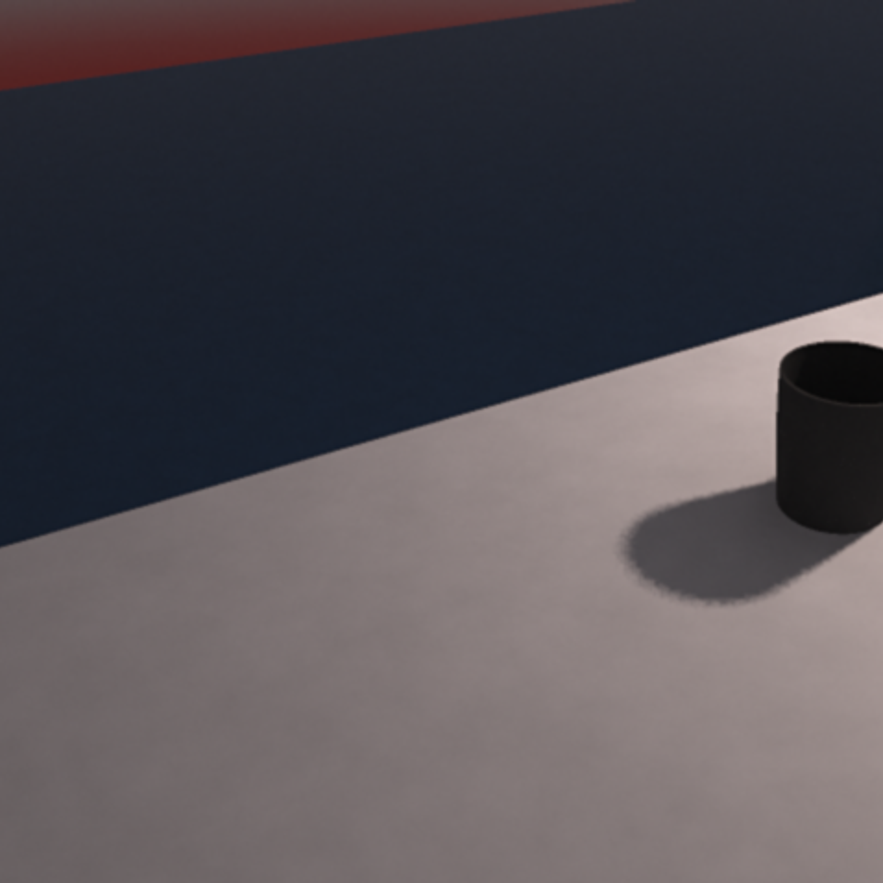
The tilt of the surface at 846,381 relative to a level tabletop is 87°.
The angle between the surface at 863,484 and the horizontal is 85°.
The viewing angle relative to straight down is 59°.
